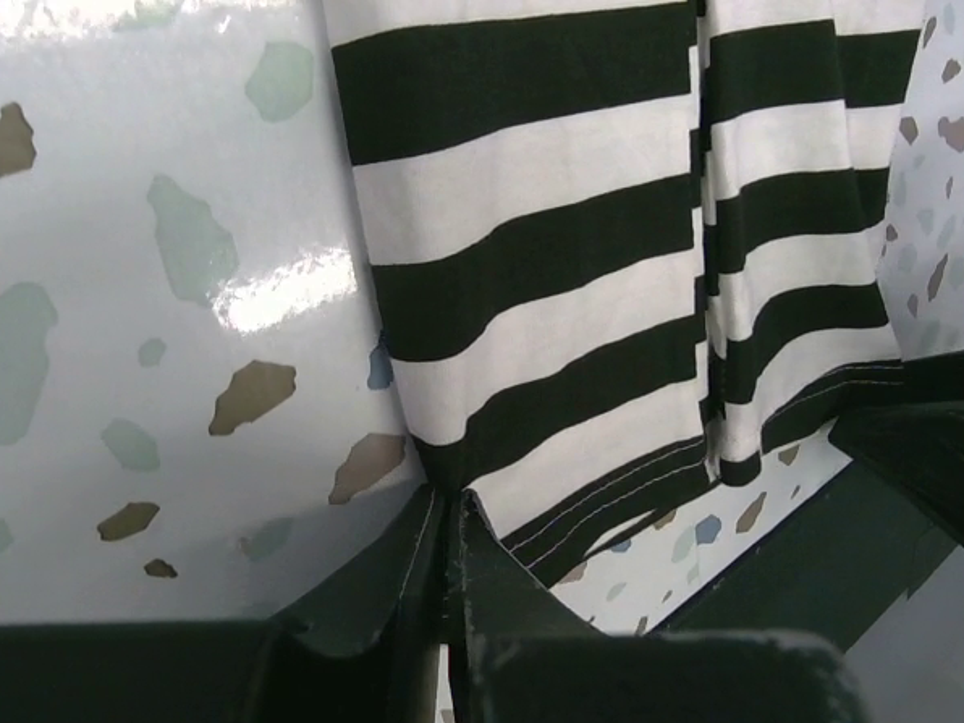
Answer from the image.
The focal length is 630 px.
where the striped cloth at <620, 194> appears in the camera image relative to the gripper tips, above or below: above
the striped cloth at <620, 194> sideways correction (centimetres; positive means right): 4.1
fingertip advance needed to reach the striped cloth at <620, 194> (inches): 2.0
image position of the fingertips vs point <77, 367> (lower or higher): lower
